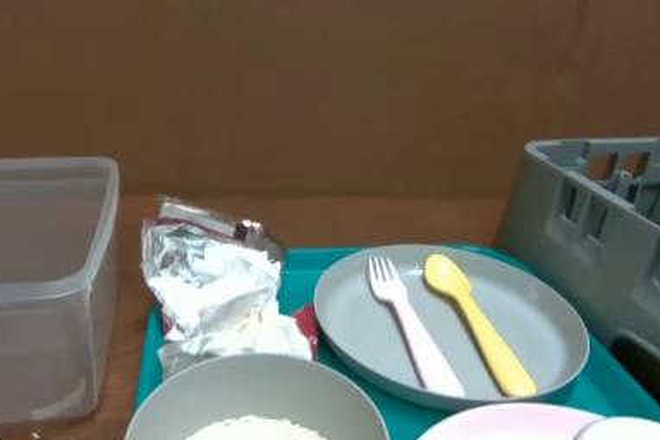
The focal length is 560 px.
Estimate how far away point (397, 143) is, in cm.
60.4
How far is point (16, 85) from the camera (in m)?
0.564
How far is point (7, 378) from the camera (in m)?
0.294
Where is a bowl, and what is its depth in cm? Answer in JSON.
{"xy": [263, 385], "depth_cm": 30.3}
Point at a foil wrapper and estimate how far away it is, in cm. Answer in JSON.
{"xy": [213, 256], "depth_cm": 38.8}
